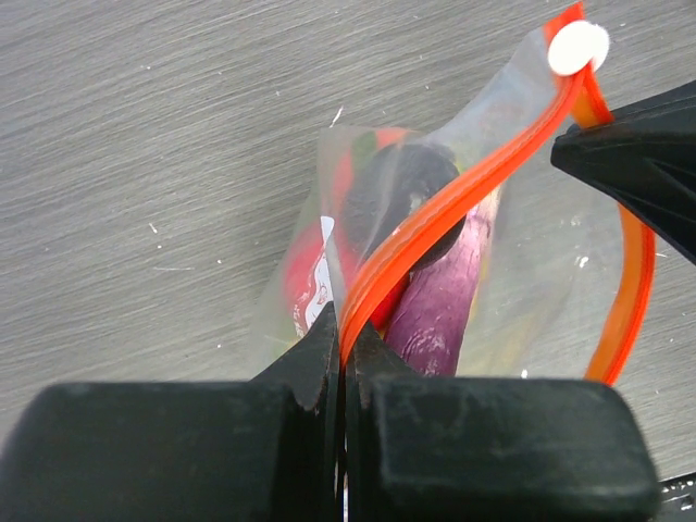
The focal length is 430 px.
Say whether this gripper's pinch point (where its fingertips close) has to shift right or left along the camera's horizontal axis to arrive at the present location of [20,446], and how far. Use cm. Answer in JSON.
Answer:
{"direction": "left", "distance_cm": 2.3}

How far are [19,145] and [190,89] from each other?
166mm

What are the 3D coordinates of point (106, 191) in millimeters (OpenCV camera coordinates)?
(-216, -63, 376)

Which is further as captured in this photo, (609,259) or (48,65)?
(48,65)

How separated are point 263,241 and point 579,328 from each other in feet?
0.903

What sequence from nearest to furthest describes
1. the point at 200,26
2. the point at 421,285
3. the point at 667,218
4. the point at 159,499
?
the point at 159,499 < the point at 667,218 < the point at 421,285 < the point at 200,26

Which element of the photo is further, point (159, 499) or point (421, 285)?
point (421, 285)

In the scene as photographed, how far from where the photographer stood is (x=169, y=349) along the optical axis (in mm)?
370

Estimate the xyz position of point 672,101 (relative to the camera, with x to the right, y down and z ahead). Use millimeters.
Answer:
(100, -49, 129)

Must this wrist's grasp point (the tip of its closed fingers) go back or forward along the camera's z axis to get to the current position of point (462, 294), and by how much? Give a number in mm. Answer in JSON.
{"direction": "forward", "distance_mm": 77}

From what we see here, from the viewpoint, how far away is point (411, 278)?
23.3 centimetres

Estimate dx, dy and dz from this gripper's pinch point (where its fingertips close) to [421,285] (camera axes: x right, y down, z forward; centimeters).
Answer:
(4.1, -0.5, 7.8)

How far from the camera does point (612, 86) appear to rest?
356 mm

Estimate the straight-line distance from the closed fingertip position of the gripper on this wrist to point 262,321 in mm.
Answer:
231

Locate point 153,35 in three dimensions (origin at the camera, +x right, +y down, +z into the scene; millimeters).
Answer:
(-174, -204, 378)

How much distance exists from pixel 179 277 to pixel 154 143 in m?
0.122

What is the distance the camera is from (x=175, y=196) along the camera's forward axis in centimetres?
37.3

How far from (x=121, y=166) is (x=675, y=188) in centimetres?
39.5

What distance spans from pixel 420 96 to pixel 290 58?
0.118 meters

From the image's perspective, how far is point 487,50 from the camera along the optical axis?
14.25 inches

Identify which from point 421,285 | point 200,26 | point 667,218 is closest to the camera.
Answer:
point 667,218

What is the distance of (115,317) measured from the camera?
37.3 cm

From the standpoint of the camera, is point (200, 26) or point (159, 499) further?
point (200, 26)

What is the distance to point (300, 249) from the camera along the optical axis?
14.39 inches

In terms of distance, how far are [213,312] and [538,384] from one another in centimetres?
36.1

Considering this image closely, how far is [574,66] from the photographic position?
136 millimetres

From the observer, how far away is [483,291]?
357 millimetres
